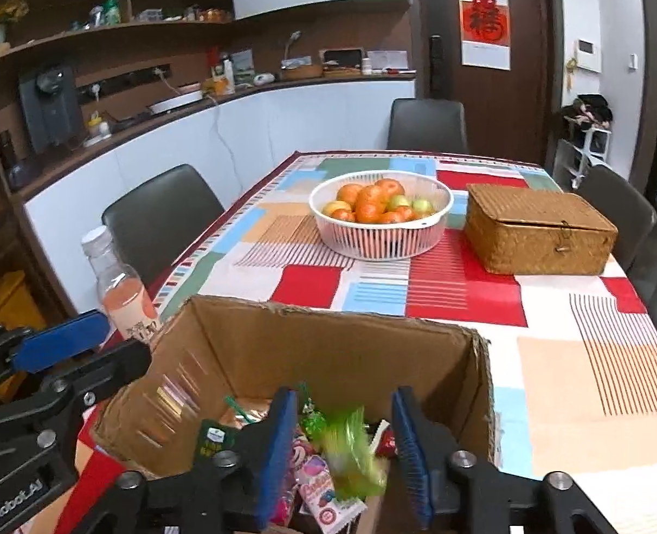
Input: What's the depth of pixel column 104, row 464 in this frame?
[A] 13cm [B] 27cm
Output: [B] 27cm
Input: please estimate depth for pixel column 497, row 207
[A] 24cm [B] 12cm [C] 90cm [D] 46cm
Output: [D] 46cm
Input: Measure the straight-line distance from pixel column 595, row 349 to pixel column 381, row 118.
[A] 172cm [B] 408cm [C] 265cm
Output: [A] 172cm
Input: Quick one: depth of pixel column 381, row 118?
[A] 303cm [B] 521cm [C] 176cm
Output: [C] 176cm
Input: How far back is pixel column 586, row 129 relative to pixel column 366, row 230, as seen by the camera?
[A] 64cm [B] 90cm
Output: [B] 90cm
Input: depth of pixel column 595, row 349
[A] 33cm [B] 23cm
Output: [A] 33cm
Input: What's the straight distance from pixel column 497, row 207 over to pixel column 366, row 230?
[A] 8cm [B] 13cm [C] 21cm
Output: [C] 21cm
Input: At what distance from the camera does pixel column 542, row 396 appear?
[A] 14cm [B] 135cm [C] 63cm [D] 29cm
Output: [D] 29cm
